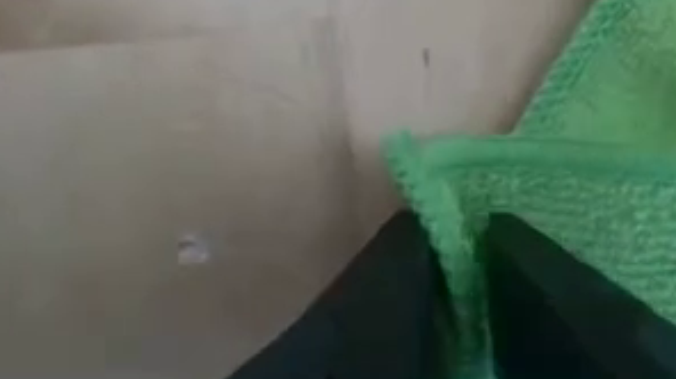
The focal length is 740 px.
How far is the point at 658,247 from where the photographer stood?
0.357 ft

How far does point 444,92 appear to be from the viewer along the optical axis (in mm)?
110

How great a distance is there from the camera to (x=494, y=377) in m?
0.10

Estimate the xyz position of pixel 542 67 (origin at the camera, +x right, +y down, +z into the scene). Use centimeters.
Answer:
(3.2, -1.9, 11.4)

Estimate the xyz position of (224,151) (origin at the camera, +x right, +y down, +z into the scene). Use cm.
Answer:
(-1.5, -0.5, 10.4)

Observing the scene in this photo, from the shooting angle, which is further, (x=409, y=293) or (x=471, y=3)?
(x=471, y=3)

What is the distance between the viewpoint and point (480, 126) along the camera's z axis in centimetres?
11.2

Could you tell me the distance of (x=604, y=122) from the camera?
0.11m

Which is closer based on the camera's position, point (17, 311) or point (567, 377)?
point (567, 377)

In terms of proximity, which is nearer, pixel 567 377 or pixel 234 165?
pixel 567 377

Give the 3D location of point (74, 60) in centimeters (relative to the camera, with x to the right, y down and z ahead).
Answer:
(-3.4, -1.7, 9.7)

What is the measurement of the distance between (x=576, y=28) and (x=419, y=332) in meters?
0.06

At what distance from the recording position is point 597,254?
0.357 ft

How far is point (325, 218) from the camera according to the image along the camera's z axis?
0.11 metres

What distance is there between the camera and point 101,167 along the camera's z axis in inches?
3.92

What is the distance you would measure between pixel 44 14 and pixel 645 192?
87mm

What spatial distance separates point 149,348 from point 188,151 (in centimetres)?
2.7

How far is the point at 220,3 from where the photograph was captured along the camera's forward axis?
10.1 cm

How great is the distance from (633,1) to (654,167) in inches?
1.06

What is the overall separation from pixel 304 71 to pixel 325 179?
0.61 inches
